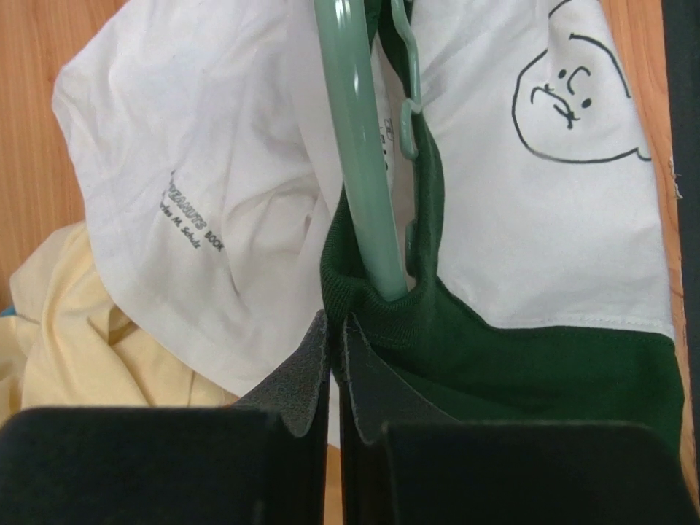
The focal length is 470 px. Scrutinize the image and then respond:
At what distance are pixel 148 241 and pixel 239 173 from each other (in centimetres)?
7.6

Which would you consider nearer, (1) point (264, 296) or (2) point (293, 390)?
(2) point (293, 390)

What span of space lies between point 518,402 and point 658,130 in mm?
167

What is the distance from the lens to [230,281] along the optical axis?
1.106ft

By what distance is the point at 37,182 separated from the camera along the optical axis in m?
0.404

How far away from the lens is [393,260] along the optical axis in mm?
144

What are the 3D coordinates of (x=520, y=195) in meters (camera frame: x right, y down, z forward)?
(0.087, -0.034, 0.244)

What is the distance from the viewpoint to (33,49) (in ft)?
1.313

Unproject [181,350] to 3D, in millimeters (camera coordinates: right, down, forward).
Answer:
(-116, 60, 320)

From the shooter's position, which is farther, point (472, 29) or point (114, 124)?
point (114, 124)

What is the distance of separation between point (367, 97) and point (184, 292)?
0.808 feet

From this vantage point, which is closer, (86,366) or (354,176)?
(354,176)

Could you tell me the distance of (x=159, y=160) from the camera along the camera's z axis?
34.2 centimetres

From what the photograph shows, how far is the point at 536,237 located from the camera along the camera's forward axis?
0.785 feet

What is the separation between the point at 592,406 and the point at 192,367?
0.797 ft

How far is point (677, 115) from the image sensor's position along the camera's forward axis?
259mm

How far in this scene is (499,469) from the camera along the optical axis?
0.032 m

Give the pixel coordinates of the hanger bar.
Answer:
(357,165)
